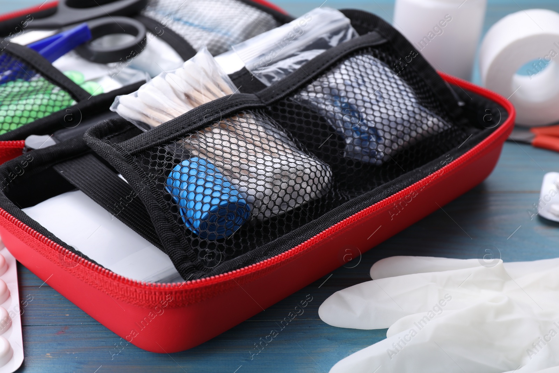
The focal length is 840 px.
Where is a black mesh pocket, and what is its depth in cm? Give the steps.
Position in the image: (369, 120)
Endpoints: (270, 107), (469, 134)
Size in pixels = sqrt((469 - 270)**2 + (134 - 107)**2) = 201 px
Physical size ~ 8.6 cm
Distance from the camera = focal length * physical size / size in pixels = 840 * 8.6 / 201 = 35.9 cm
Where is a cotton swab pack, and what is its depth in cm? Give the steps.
Position in the image: (223, 154)
Endpoints: (146, 84), (290, 209)
Size in pixels = sqrt((290 - 146)**2 + (209 - 84)**2) = 191 px
Physical size ~ 7.3 cm
Distance from the camera = focal length * physical size / size in pixels = 840 * 7.3 / 191 = 32.1 cm
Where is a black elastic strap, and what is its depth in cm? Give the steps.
Position in the image: (109, 193)
Endpoints: (66, 160), (161, 246)
Size in pixels = sqrt((161 - 66)**2 + (246 - 160)**2) = 128 px
Physical size ~ 5.0 cm
Distance from the camera = focal length * physical size / size in pixels = 840 * 5.0 / 128 = 32.8 cm
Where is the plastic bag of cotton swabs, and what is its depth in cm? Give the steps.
Position in the image: (175, 93)
Endpoints: (121, 115), (225, 72)
Size in pixels = sqrt((225 - 121)**2 + (115 - 72)**2) = 113 px
Physical size ~ 4.5 cm
Distance from the camera = focal length * physical size / size in pixels = 840 * 4.5 / 113 = 33.5 cm
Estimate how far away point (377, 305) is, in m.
0.33
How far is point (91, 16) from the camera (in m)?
0.43
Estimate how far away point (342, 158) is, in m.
0.35
